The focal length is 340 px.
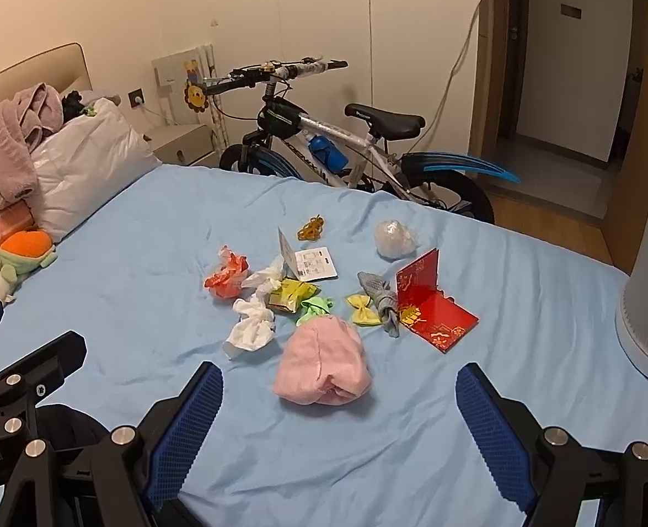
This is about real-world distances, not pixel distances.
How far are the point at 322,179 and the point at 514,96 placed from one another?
7.056ft

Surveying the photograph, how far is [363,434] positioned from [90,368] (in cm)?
43.8

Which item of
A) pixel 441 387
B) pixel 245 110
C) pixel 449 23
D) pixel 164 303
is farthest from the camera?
pixel 245 110

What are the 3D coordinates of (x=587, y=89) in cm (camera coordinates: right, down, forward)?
(207.1, -143.4, 183.1)

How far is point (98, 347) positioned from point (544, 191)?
89.52 inches

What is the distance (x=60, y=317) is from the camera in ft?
1.757

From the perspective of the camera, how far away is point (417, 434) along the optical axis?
0.346 meters

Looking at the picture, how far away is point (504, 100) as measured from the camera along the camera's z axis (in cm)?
230.6

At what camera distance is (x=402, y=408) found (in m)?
0.375

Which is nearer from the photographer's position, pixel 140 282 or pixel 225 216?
pixel 140 282

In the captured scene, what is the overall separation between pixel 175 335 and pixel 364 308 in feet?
0.976

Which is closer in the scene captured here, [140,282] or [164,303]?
[164,303]

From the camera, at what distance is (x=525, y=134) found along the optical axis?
2.380 m

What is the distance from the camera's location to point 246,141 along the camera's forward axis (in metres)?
1.170

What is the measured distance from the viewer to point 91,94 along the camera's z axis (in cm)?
88.0

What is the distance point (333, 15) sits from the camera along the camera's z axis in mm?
1065

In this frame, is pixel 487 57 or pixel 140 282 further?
pixel 487 57

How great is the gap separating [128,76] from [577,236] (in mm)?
2500

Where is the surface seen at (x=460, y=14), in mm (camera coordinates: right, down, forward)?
(448, -853, 852)

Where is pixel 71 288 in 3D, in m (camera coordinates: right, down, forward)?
(-0.566, 0.048, 0.606)

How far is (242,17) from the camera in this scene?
1.216 meters

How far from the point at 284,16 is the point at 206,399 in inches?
59.38

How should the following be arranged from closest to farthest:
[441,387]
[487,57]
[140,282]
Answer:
[441,387], [140,282], [487,57]
